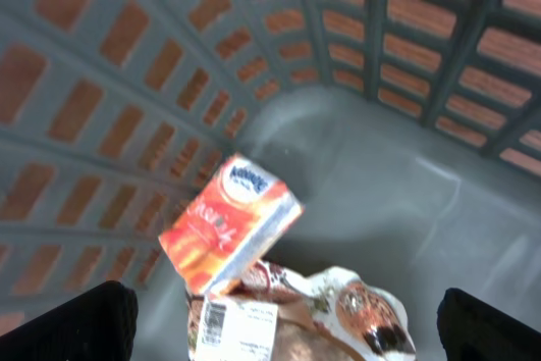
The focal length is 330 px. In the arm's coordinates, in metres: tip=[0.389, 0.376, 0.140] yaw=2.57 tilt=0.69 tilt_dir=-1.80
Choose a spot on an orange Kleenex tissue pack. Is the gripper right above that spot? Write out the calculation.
Orange Kleenex tissue pack: at (240, 213)
Going straight down, the gripper lands at: (329, 274)
Offset right in the picture ≈ -0.048 m
Offset up in the picture ≈ 0.034 m
Picture right, in the arm's axes = (cos(yaw), sin(yaw)) = (cos(2.57), sin(2.57)) = (-0.841, 0.541)
Picture up, in the arm's axes = (-sin(yaw), cos(yaw)) = (-0.541, -0.841)
Move = offset right * picture right + offset up * picture up = -0.048 * (-0.841, 0.541) + 0.034 * (-0.541, -0.841) = (0.022, -0.055) m
New position = tip + move = (0.389, 0.376) + (0.022, -0.055) = (0.411, 0.321) m
Length of the move = sqrt(0.022^2 + (-0.055)^2) = 0.059 m
Lined up (within 0.02 m)? 0.059 >= 0.02, so no
